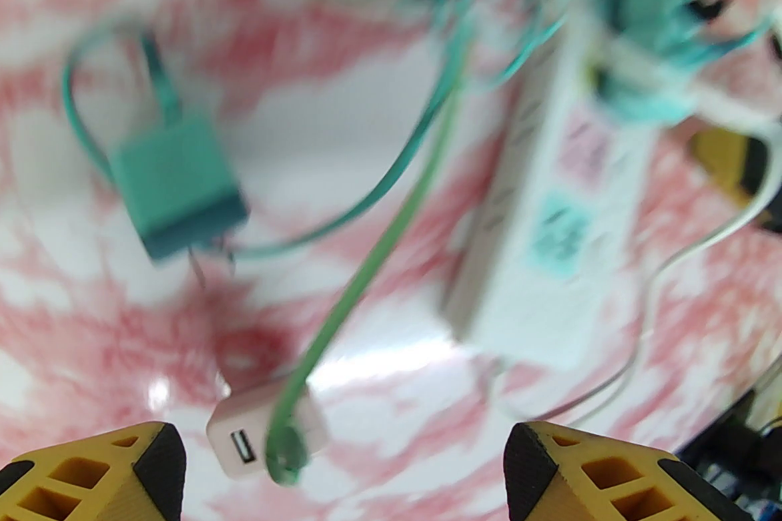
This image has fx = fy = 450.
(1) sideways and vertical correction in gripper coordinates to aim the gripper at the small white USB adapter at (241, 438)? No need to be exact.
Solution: left 3 centimeters, down 4 centimeters
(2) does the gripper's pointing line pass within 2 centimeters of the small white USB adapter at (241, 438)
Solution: no
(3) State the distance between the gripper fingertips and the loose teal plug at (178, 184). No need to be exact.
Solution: 10 centimeters
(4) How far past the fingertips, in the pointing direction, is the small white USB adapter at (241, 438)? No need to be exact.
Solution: 3 centimeters
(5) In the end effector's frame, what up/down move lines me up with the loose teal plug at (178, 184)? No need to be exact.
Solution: up 3 centimeters
